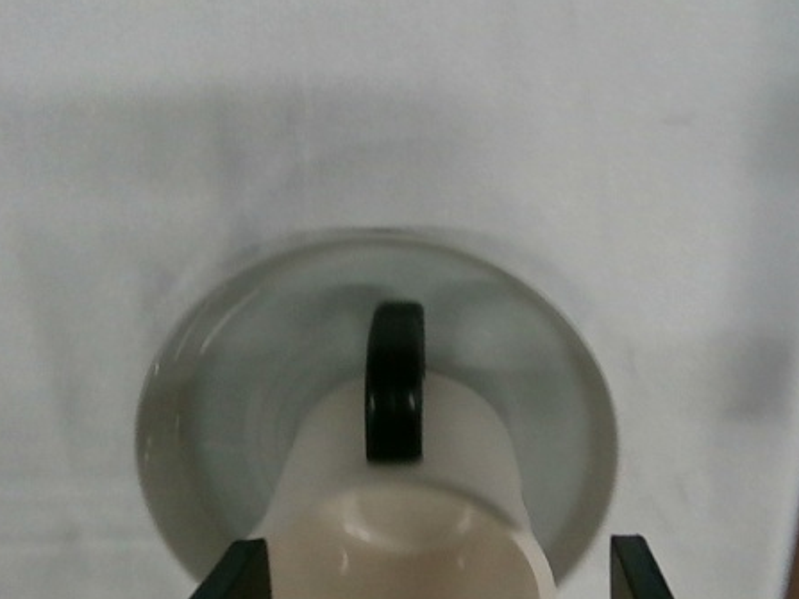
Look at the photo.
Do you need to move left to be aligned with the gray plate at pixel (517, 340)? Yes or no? no
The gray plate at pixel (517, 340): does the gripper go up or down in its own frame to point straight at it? up
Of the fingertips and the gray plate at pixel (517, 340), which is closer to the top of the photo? the gray plate at pixel (517, 340)
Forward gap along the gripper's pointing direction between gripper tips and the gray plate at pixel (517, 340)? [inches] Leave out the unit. 4.0
